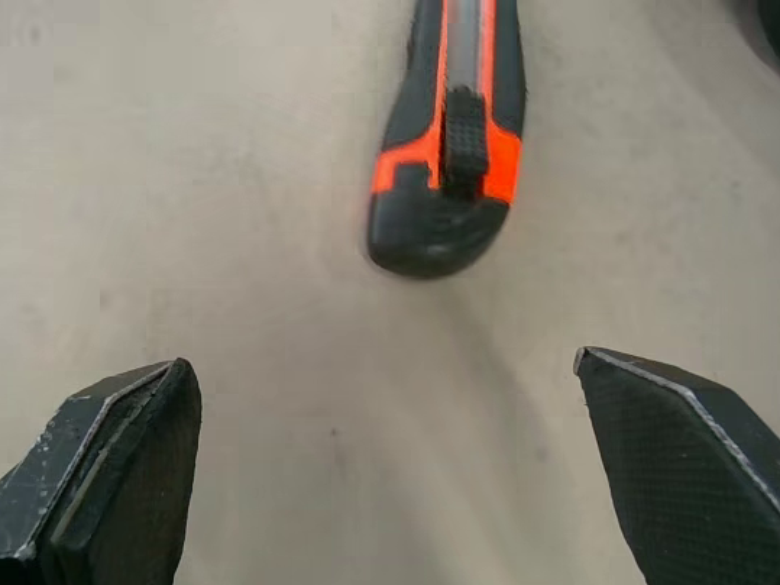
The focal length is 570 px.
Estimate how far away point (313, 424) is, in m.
0.124
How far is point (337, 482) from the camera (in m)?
0.121
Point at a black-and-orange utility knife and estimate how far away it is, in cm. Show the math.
Pixel: (444, 180)
Endpoints: (386, 129), (520, 144)
Apparent span = sqrt((520 - 386)**2 + (144 - 129)**2) = 135 px
Actual span ~ 3.5 cm
Distance = focal length * actual span / apparent span = 570 * 3.5 / 135 = 14.8 cm
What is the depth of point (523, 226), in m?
0.145
